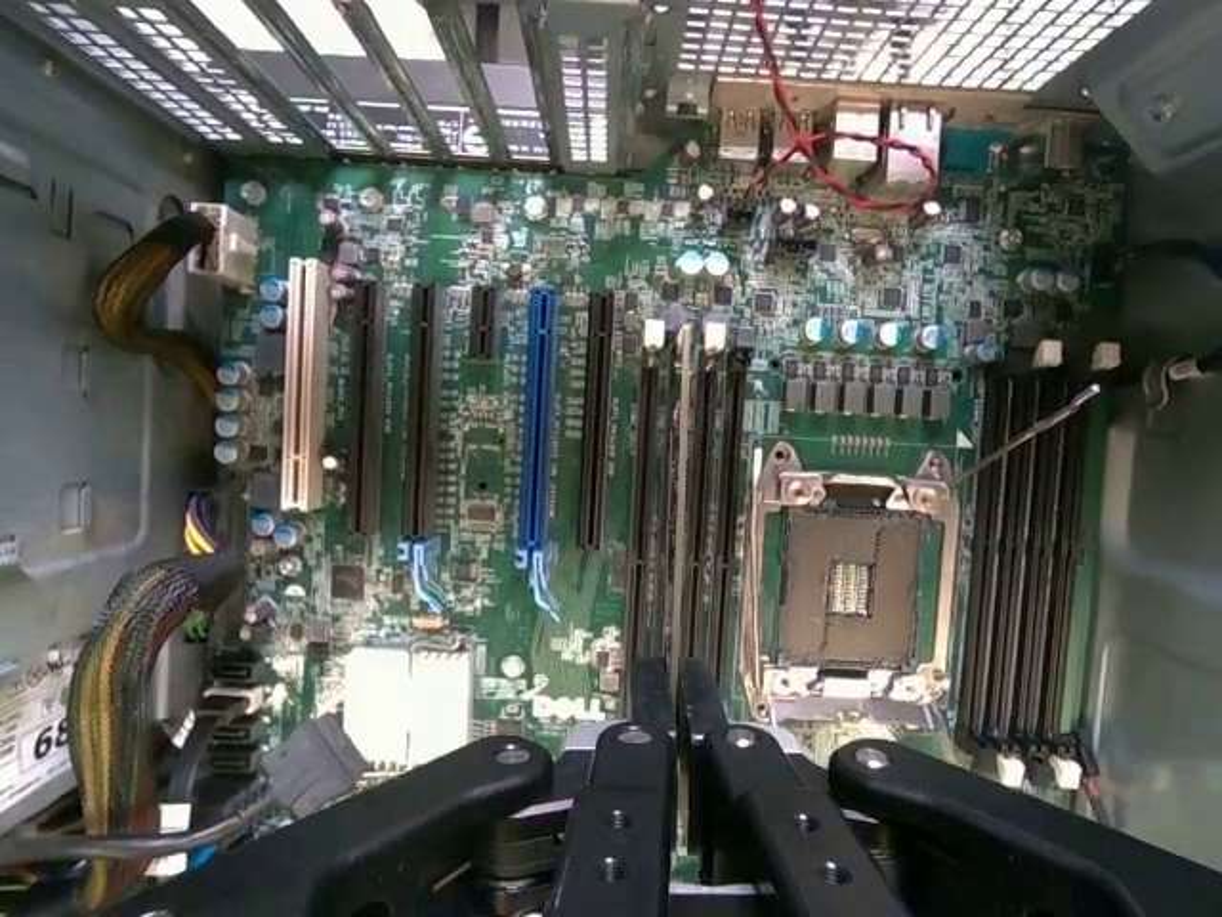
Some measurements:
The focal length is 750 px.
Suppose the image is cut in two down the middle and only the right piece is saved. Is the CPU socket in the saved piece?
yes
Say someone nudges the CPU socket straight away from the middle of the picture. Would it slide left or right?
right
